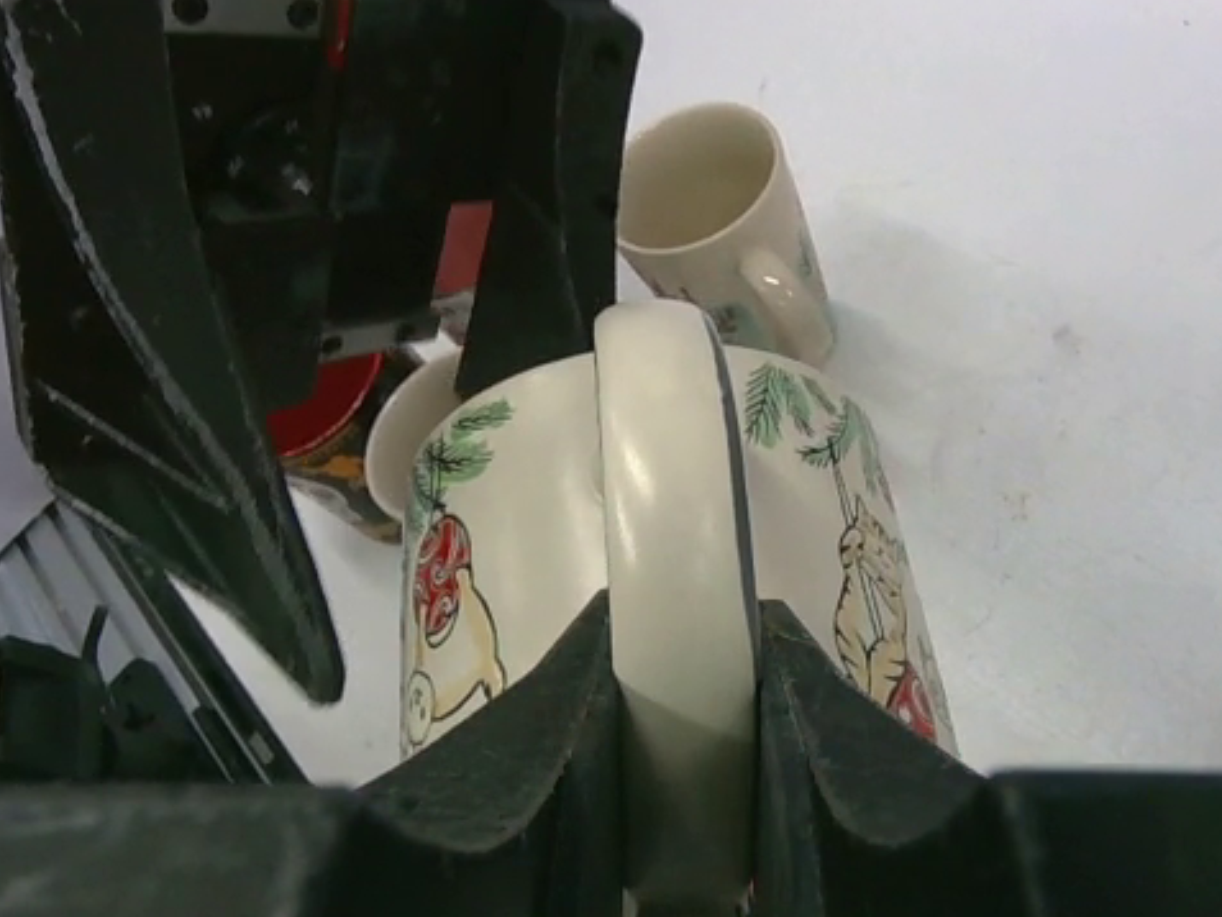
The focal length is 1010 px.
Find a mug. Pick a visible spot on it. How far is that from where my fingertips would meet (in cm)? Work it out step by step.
Where the fingertips would meet: at (692, 621), depth ≈ 14.9 cm
Mug: at (703, 162), depth ≈ 50.7 cm
Forward = object depth − fingertip depth = 50.7 − 14.9 = 35.8 cm
Right of the fingertips ≈ -0.2 cm
Down from the fingertips ≈ -18.5 cm
Straight-line distance = √(forward² + right² + down²) = √(35.8² + (-0.2)² + (-18.5)²) = 40.3 cm
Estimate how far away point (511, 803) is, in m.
0.074
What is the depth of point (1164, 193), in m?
0.536
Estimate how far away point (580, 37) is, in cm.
20.2
